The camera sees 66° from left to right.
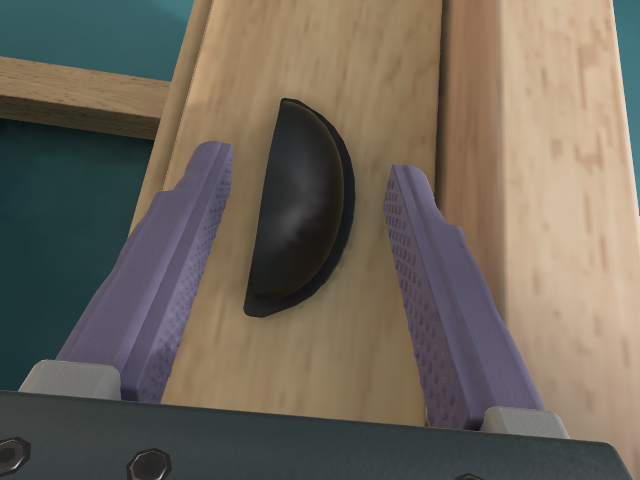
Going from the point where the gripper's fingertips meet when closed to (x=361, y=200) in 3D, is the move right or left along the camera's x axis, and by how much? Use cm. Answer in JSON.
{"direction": "right", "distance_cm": 2.2}

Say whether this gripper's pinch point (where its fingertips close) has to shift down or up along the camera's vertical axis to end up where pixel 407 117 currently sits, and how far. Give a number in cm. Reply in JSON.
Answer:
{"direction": "up", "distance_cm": 3.7}

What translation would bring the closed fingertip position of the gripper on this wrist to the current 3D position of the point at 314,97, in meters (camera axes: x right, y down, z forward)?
(0.001, -0.046, 0.069)

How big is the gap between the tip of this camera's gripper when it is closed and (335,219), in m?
0.039

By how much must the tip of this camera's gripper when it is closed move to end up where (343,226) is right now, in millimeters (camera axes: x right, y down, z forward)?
(13, 16, 44)

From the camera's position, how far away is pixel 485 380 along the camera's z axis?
8.6 centimetres

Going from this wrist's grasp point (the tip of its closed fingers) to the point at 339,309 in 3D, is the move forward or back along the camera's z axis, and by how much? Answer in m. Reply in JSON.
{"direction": "forward", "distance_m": 0.034}

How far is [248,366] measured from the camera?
0.190 m

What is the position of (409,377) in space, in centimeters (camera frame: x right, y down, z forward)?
(3.5, 5.3, 19.3)

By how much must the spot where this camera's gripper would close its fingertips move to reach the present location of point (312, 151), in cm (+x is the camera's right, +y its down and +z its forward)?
(0.0, -1.4, 3.2)

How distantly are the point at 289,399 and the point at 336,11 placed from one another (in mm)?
192

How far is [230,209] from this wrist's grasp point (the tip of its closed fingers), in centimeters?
5.8

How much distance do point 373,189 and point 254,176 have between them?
0.053 m

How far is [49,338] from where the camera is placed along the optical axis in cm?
73.1

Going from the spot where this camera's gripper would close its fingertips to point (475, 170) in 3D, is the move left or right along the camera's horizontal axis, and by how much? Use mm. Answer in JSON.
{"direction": "right", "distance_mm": 61}

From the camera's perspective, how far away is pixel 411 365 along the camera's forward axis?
195mm

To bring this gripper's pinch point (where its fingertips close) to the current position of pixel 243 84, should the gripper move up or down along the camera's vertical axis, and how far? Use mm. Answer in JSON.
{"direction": "up", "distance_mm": 52}

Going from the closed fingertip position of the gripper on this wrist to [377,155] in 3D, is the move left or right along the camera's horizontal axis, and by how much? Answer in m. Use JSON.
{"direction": "right", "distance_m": 0.030}

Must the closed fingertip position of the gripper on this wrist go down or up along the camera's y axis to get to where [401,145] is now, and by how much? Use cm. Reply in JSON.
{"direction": "up", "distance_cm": 2.3}
